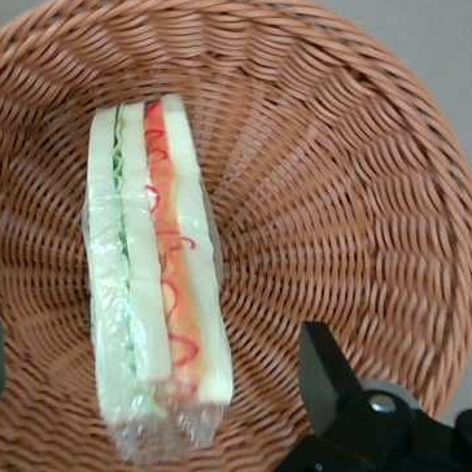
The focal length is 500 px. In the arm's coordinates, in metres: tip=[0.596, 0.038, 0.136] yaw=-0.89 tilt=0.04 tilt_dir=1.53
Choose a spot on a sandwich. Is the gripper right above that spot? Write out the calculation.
Sandwich: pixel (156, 265)
Going straight down, the gripper lands at: (161, 301)
Error right in the picture ≈ -0.003 m
Error up in the picture ≈ 0.009 m
Picture right, in the arm's axes = (cos(yaw), sin(yaw)) = (cos(-0.89), sin(-0.89)) = (0.629, -0.777)
Picture up, in the arm's axes = (-sin(yaw), cos(yaw)) = (0.777, 0.629)
Move = error right · picture right + error up · picture up = -0.003 · (0.629, -0.777) + 0.009 · (0.777, 0.629) = (0.005, 0.008) m
Goal = tip + move = (0.596, 0.038) + (0.005, 0.008) = (0.601, 0.046) m
Length of the move = √(0.005² + 0.008²) = 0.009 m
Lined up (within 0.02 m)? 0.009 < 0.02, so yes
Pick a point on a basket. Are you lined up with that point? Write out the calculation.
Basket: pixel (345, 174)
Going straight down, the gripper lands at: (161, 301)
Error right in the picture ≈ 0.093 m
Error up in the picture ≈ 0.032 m
Picture right, in the arm's axes = (cos(yaw), sin(yaw)) = (cos(-0.89), sin(-0.89)) = (0.629, -0.777)
Picture up, in the arm's axes = (-sin(yaw), cos(yaw)) = (0.777, 0.629)
Move = error right · picture right + error up · picture up = 0.093 · (0.629, -0.777) + 0.032 · (0.777, 0.629) = (0.083, -0.052) m
Goal = tip + move = (0.596, 0.038) + (0.083, -0.052) = (0.679, -0.014) m
Length of the move = √(0.083² + (-0.052)²) = 0.098 m
Lined up (within 0.02 m)? 0.098 ≥ 0.02, so no
